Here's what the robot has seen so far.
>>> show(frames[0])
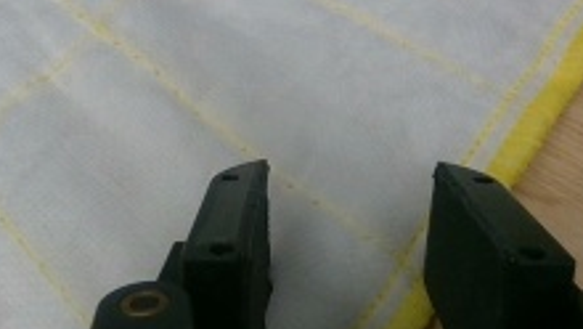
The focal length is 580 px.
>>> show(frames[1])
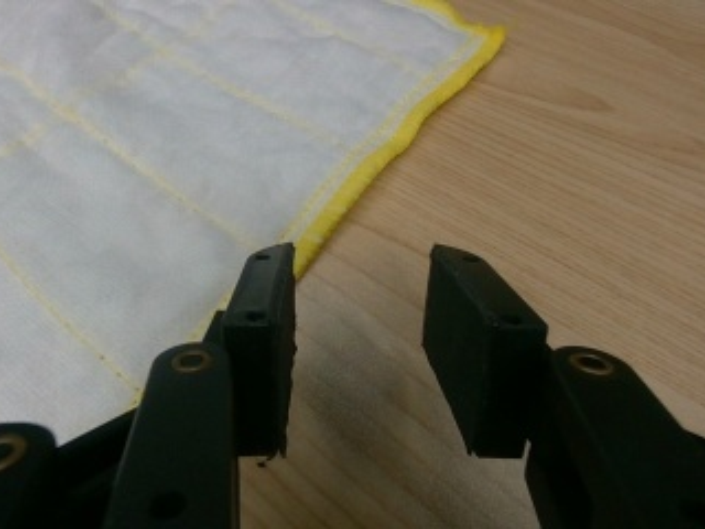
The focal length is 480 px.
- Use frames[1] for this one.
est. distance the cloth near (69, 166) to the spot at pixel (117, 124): 21 mm
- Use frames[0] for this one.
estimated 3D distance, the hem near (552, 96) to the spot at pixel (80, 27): 114 mm
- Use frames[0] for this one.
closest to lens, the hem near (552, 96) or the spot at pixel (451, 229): the spot at pixel (451, 229)
